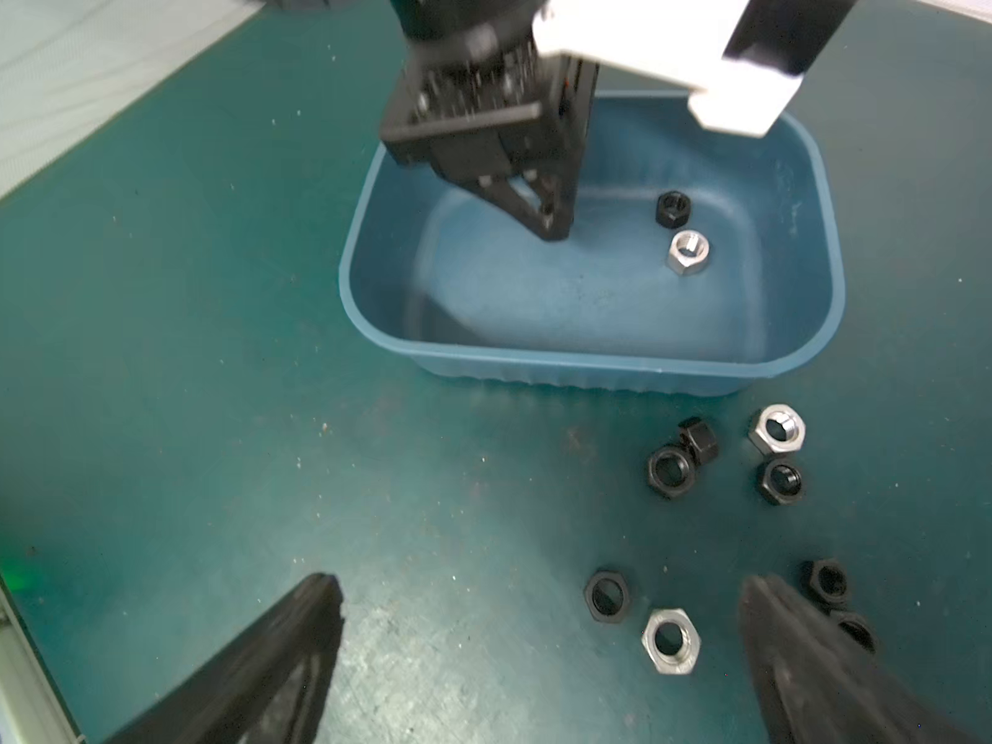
(1) Left of the end effector or right of it, where's the silver nut at pixel 687,252? Use a full sentence.
Solution: With the gripper as reference, the silver nut at pixel 687,252 sits to the right.
(2) Lateral offset direction of the loose nuts at pixel 669,466 relative to the TCP: left or right? Use a full sentence.
Solution: The loose nuts at pixel 669,466 are positioned to the gripper's right.
(3) Report the silver nut at pixel 687,252's offset above or below the gripper's aim line in the tool frame. Answer in centimetres. Use a full sentence.
Solution: In the end effector frame, the vertical misalignment between the approach axis and the silver nut at pixel 687,252 is 2.4 cm up.
(4) What's the approach-axis offset to the silver nut at pixel 687,252 from the fingertips in centimetres? Use a full sentence.
Solution: The forward distance from the fingertips along the tool axis to the silver nut at pixel 687,252 is 22.4 cm.
(5) Teleop check — nudging the hand 20 cm forward, would it still be short of the loose nuts at pixel 669,466?
Solution: nope
